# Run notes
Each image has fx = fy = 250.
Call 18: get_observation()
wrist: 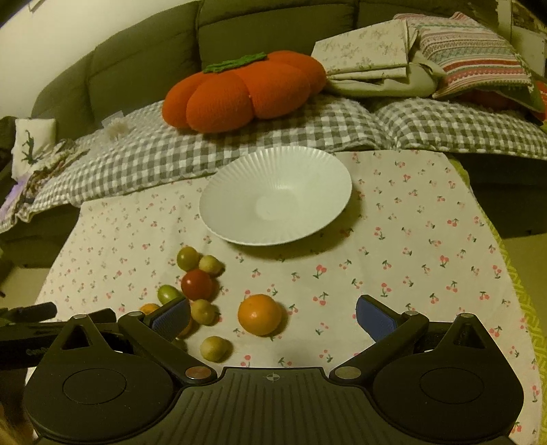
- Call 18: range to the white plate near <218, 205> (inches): 14.1
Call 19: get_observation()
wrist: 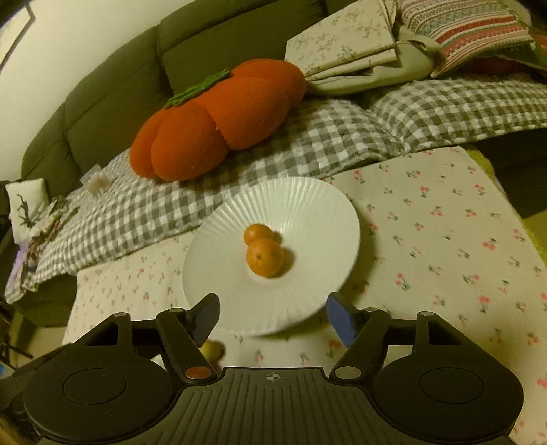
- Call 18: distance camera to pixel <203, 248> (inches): 13.5
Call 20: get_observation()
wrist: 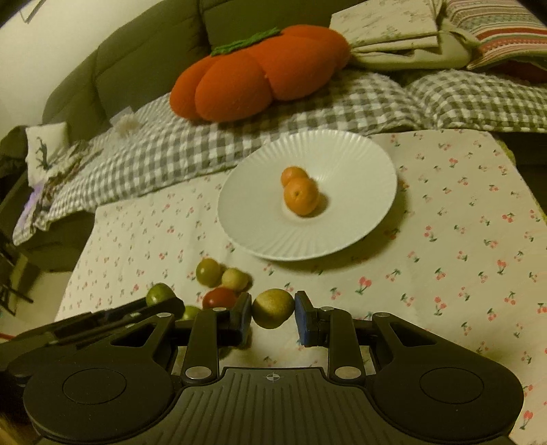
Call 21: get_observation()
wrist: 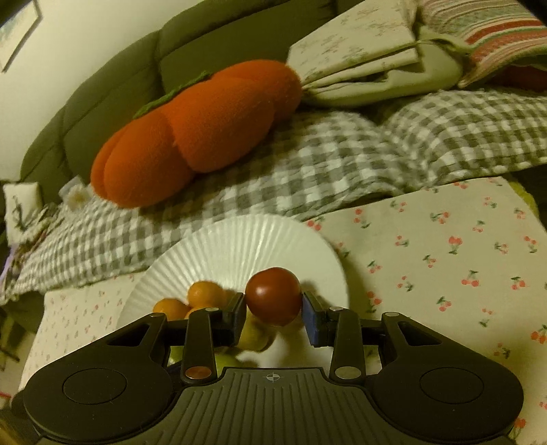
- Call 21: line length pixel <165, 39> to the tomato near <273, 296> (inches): 35.9
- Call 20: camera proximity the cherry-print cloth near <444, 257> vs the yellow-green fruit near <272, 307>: yellow-green fruit
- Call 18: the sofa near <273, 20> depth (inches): 25.4
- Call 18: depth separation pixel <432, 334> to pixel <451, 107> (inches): 13.3
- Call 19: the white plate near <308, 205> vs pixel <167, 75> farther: pixel <167, 75>
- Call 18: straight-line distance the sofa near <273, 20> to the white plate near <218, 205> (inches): 29.8
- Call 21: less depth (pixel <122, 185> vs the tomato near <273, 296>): tomato near <273, 296>
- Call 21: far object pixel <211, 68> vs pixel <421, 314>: pixel <211, 68>
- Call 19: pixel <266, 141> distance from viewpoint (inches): 15.6
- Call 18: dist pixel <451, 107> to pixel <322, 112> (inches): 11.8
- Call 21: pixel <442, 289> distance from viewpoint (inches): 6.3
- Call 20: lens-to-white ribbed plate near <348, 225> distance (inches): 9.8
